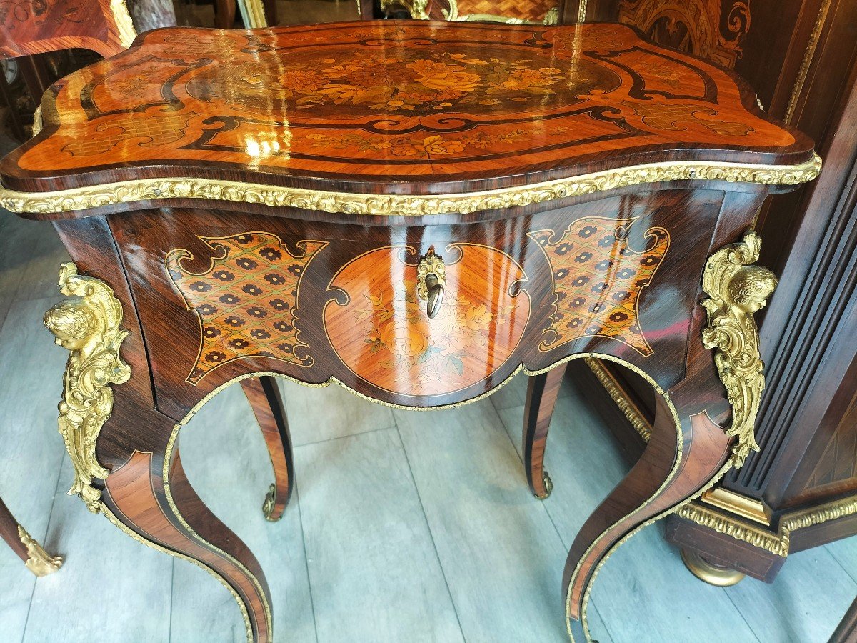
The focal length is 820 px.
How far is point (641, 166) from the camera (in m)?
0.553
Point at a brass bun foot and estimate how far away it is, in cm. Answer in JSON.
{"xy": [710, 570], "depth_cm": 94.2}
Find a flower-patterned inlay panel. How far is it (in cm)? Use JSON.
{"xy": [387, 104], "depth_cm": 65.0}
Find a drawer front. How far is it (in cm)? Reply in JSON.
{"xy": [383, 313], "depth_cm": 59.7}
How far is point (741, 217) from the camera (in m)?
0.600
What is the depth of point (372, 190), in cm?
52.3
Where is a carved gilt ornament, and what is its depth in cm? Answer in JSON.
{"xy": [87, 372], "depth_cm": 58.7}
